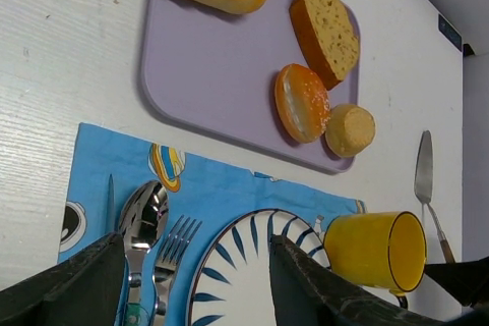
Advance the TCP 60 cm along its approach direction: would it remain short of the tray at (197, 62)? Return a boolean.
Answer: False
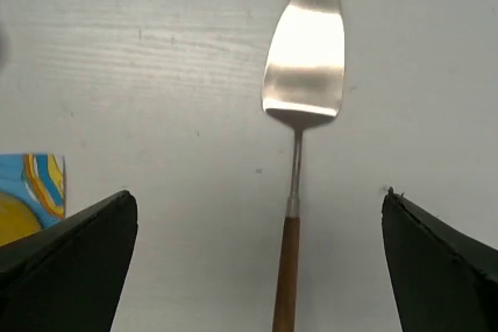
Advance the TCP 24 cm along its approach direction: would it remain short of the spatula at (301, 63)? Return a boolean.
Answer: False
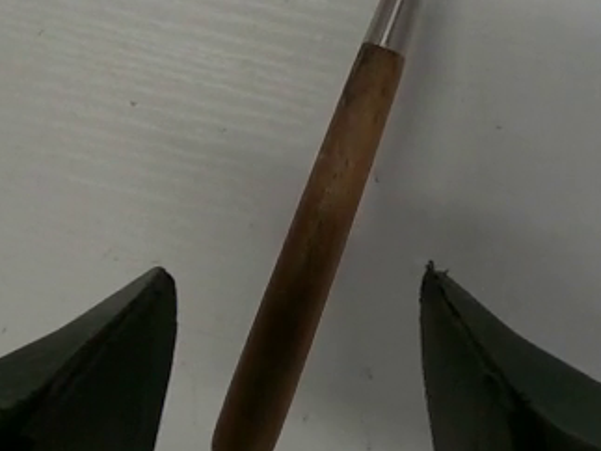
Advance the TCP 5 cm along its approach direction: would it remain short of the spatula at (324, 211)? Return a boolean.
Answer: False
